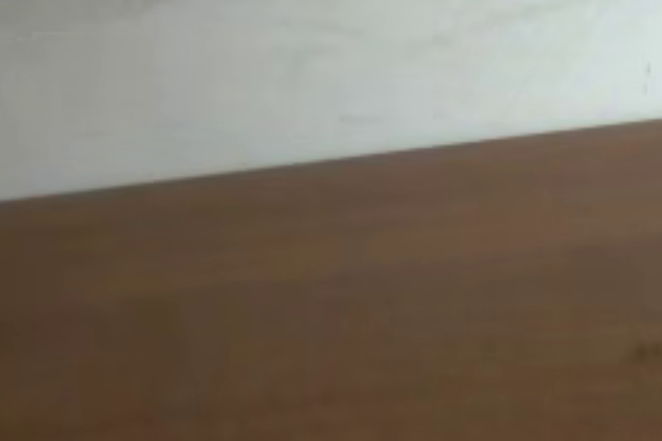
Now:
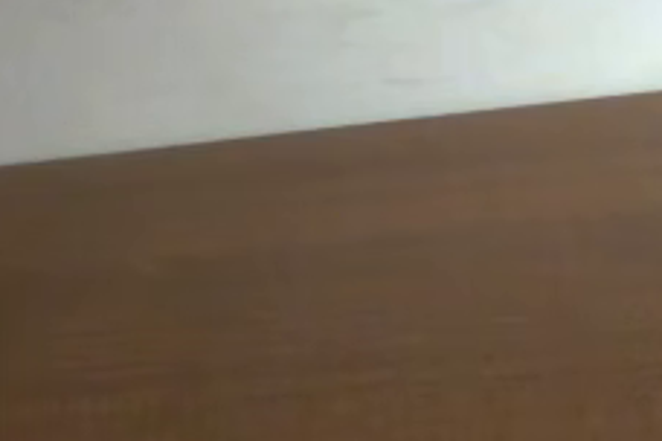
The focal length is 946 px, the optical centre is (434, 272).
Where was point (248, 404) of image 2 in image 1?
out of view
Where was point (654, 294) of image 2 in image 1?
[608, 326]
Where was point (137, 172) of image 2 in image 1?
[96, 212]
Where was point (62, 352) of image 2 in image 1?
[19, 395]
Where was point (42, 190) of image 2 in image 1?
out of view
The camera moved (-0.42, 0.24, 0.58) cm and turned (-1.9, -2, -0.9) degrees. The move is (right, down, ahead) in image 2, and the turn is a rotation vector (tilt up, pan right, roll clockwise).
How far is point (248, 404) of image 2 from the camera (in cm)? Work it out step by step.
Same point in image 1: out of view, so can't triangulate
Estimated depth ≈ 38.5 cm
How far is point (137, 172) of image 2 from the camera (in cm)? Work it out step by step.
Same point in image 1: (96, 212)
Lens distortion: small
With the camera's turn undone = (96, 212) rotated by (1.9, 2, 0.9) degrees = (133, 176)
Parallax in x = 133 - 137 = -4 px, too small to triangulate
Estimated depth ≈ 59.9 cm
